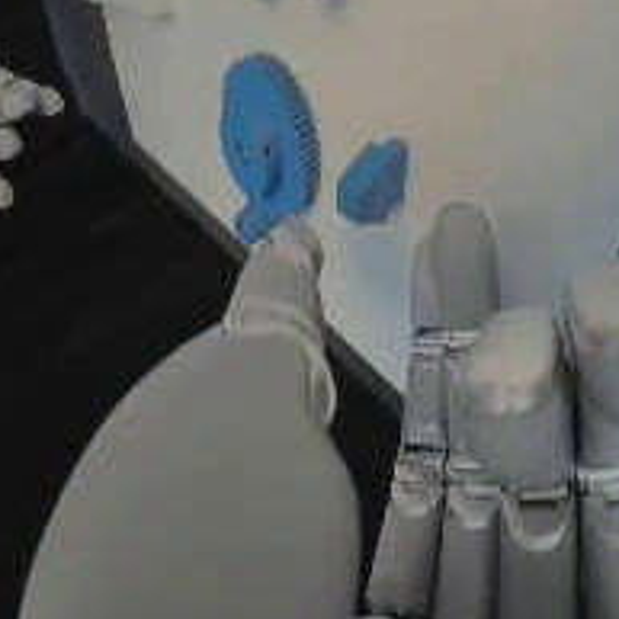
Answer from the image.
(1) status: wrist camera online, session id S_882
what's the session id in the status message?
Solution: S_882
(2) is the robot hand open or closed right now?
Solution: it's open
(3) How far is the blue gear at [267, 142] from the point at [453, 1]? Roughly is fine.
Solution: As the crow flies, the blue gear at [267, 142] to the point at [453, 1] is 4 inches.
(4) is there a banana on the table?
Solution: no, there isn't one
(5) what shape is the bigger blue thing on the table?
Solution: it's a round disc with ridges along its edge.
